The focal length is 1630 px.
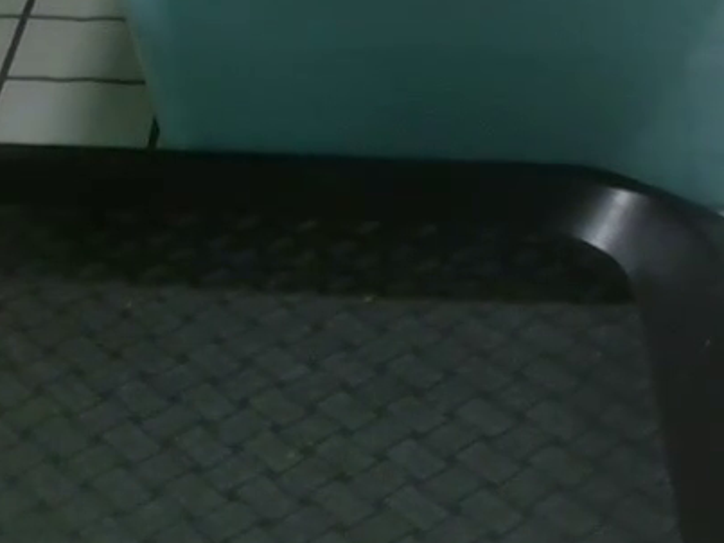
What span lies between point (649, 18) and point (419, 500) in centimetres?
12.9

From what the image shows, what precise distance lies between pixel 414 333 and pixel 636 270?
0.060 meters

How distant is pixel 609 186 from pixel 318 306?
8.2cm

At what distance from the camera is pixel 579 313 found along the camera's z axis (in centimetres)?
38.7

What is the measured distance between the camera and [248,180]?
1.368ft

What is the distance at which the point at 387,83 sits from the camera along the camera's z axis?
0.407 m

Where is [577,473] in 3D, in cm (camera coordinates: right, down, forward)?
(4.5, 4.2, 34.1)

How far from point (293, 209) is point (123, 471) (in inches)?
4.07

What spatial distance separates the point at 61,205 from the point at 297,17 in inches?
3.16

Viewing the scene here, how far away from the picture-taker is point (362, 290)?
1.286 ft

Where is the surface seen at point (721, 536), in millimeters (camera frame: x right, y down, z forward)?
(69, 51, 313)

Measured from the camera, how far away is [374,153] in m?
0.428

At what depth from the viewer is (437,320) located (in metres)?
0.384

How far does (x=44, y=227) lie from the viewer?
0.410 metres

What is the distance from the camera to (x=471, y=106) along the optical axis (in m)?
0.412

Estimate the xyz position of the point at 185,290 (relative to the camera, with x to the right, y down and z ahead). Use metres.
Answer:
(-0.042, 0.005, 0.390)

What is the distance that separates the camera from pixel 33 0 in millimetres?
521

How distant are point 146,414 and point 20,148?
103 mm
